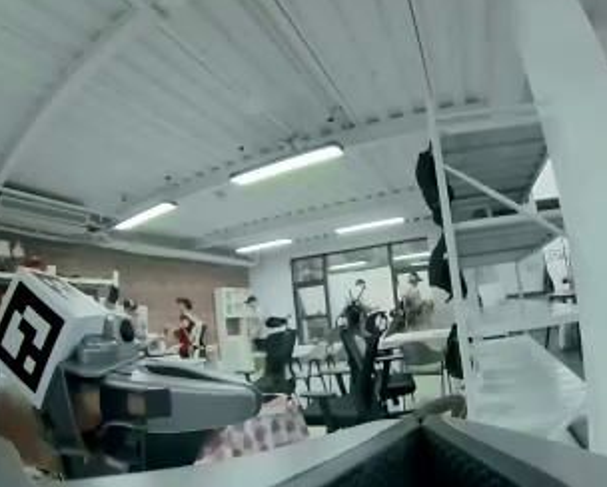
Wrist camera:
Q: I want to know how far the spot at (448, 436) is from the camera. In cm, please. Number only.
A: 8.1
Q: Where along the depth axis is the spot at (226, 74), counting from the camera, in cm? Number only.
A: 212.6
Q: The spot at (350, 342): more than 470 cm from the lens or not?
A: no
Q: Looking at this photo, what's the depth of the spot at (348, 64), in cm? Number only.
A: 198.9
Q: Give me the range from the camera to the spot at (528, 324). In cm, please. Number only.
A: 81.3
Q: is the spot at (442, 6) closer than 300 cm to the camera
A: yes
